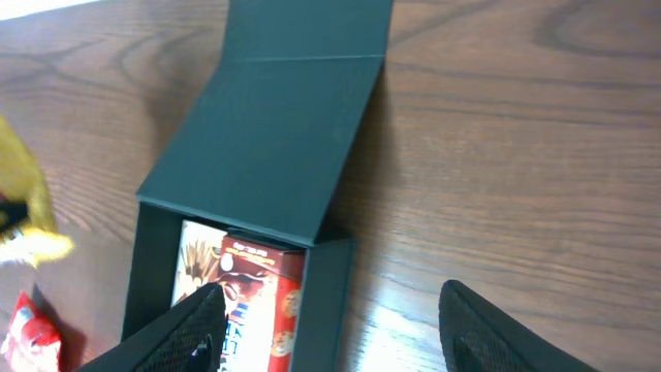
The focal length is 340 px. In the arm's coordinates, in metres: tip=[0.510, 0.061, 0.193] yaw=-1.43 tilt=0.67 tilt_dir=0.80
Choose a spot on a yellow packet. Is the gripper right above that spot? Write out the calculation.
Yellow packet: pixel (33, 244)
Spot straight below the gripper: (436, 246)
Error right in the picture ≈ -0.326 m
Error up in the picture ≈ -0.001 m
Picture right, in the arm's axes = (cos(yaw), sin(yaw)) = (cos(-1.43), sin(-1.43)) = (0.140, -0.990)
Picture up, in the arm's axes = (-sin(yaw), cos(yaw)) = (0.990, 0.140)
Move = error right × picture right + error up × picture up = -0.326 × (0.140, -0.990) + (-0.001) × (0.990, 0.140) = (-0.047, 0.323) m
Target = tip + move = (0.510, 0.061) + (-0.047, 0.323) = (0.463, 0.384) m
Length of the move = √((-0.047)² + 0.323²) = 0.326 m
Lined up (within 0.02 m)? 0.326 ≥ 0.02, so no
